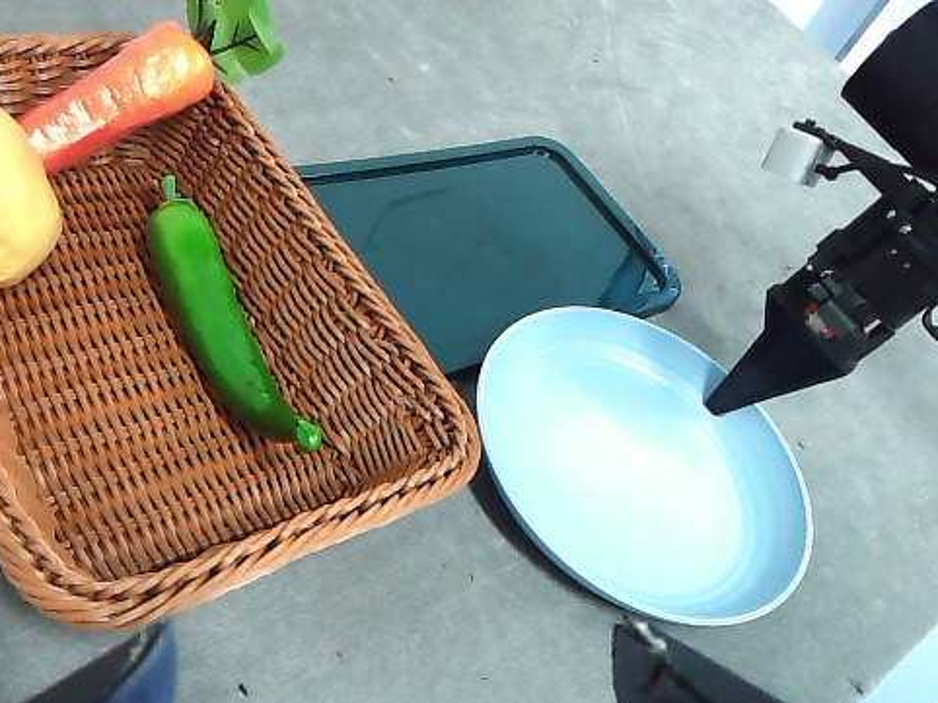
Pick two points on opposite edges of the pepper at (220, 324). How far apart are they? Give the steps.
Physical span ≈ 2.9 cm
Opposite edges: (187, 342), (243, 312)
Apparent span = √((243 − 187)² + (342 − 312)²) = 64 px
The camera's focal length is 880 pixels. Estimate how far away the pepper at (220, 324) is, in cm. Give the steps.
Distance from the camera = focal length × physical span ÷ apparent span = 880 × 2.9 ÷ 64 = 39.9 cm
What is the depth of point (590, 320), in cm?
51.3
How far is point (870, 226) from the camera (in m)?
0.418
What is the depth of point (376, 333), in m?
0.400
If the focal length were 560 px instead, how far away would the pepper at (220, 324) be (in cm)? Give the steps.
Distance from the camera = focal length × physical span ÷ apparent span = 560 × 2.9 ÷ 64 = 25.4 cm
